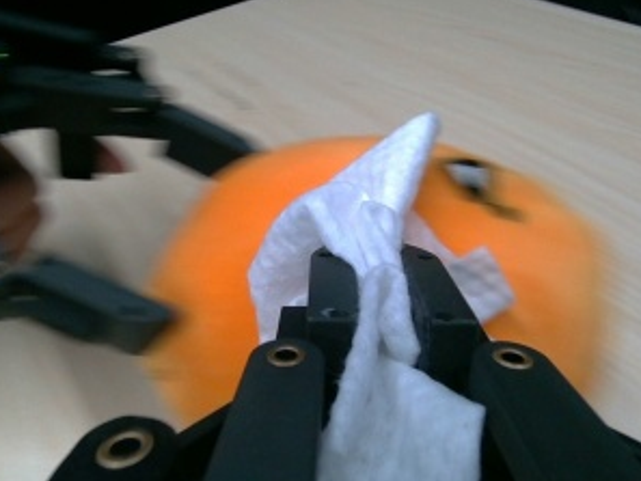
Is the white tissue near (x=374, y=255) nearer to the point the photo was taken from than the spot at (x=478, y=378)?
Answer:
no
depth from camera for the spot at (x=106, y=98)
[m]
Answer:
0.163m
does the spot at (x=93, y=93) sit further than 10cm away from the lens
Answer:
yes
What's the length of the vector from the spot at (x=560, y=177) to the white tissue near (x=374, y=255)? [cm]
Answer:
22.2cm
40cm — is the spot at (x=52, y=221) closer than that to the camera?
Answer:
yes
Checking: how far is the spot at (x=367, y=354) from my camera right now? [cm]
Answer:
7.6cm
